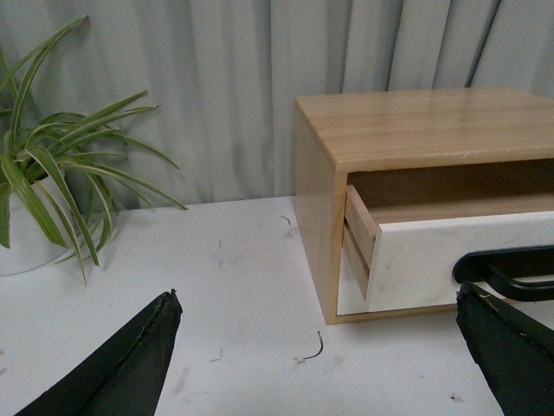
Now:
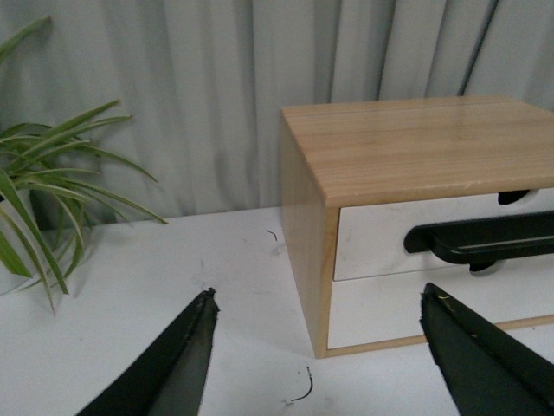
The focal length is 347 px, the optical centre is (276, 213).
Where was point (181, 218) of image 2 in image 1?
[200, 205]
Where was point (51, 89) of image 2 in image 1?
[86, 81]
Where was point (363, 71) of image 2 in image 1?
[372, 65]
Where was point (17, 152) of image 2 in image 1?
[55, 138]
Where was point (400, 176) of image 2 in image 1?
[404, 147]
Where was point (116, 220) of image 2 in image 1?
[139, 206]
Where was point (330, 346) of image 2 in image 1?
[339, 312]
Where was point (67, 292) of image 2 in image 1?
[98, 264]
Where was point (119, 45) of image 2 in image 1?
[148, 41]
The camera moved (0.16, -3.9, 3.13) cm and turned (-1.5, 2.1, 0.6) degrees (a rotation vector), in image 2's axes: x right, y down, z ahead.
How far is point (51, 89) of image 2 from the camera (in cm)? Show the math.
Same point in image 1: (86, 81)
Lens distortion: small
Corrected for the turn = (86, 81) rotated by (1.5, -2.1, -0.6) degrees = (66, 70)
Shift in y = 70 - 89 = -19 px
Pixels from centre = 70 - 213 = -143 px
Depth = (focal length * move down - pixels from centre * move ahead) / shift = (347 * (-3.9) - (-143) * 3.13) / (-19) = (-1353.3 - (-447.59)) / (-19) = -905.71 / (-19) = 47.7 cm
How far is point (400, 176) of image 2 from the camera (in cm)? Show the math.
Same point in image 1: (404, 147)
Lens distortion: small
Corrected for the turn = (404, 147) rotated by (1.5, -2.1, -0.6) degrees = (390, 137)
Shift in y = 137 - 176 = -39 px
Pixels from centre = 137 - 213 = -76 px
Depth = (focal length * move down - pixels from centre * move ahead) / shift = (347 * (-3.9) - (-76) * 3.13) / (-39) = (-1353.3 - (-237.88)) / (-39) = -1115.42 / (-39) = 28.6 cm
